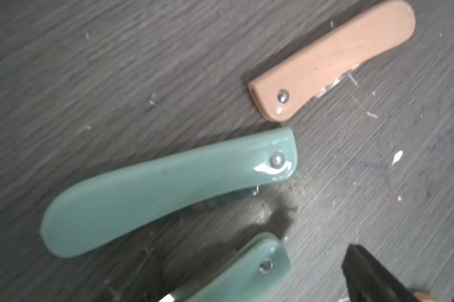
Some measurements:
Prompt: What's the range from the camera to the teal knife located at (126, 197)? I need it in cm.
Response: About 8.7 cm

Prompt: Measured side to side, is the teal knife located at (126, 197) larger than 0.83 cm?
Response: Yep

